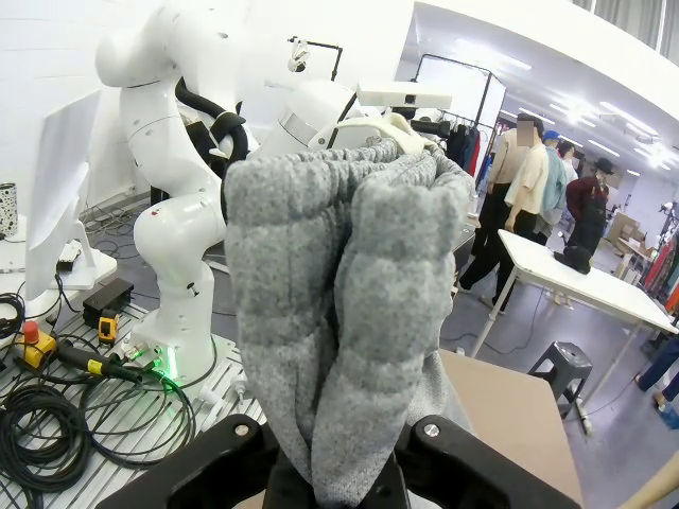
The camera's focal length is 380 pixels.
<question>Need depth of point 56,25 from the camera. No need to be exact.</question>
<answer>1.5m</answer>
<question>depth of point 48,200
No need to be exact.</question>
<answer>0.6m</answer>
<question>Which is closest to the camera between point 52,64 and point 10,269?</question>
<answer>point 10,269</answer>
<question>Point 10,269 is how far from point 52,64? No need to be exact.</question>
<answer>1.8m</answer>
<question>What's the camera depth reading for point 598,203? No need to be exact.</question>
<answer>3.1m</answer>
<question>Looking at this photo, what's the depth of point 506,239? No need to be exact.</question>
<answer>2.0m</answer>
